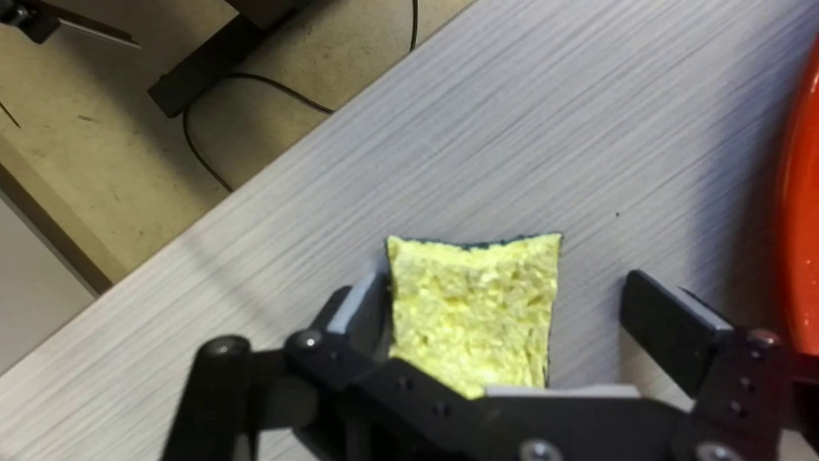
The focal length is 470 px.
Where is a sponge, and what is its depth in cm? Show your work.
Location: (473, 307)
Edge pixels: (392, 317), (552, 315)
Size in the image = sqrt((552 - 392)^2 + (317 - 315)^2) = 160 px
Physical size ≈ 5.0 cm
Depth = focal length * physical size / size in the image = 470 * 5.0 / 160 = 14.7 cm
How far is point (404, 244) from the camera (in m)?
0.145
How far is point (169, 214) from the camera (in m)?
1.123
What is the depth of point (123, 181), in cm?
110.0
